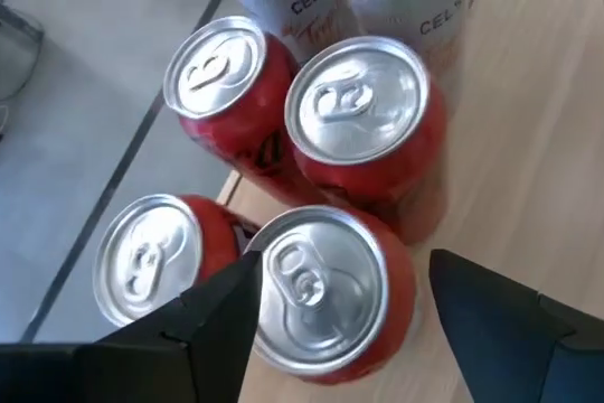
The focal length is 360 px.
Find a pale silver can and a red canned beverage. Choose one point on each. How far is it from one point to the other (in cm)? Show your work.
Pale silver can: at (310, 24), depth ≈ 20.4 cm
Red canned beverage: at (365, 111), depth ≈ 13.3 cm
Offset in the image plane ≈ 7.1 cm
Depth offset = 20.4 - 13.3 = 7.1 cm
Straight-line distance = sqrt(offset in the image plane^2 + depth offset^2) = sqrt(7.1^2 + 7.1^2) = 10.0 cm
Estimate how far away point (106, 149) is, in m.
1.779
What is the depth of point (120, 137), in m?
1.771
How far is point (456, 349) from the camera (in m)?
0.091
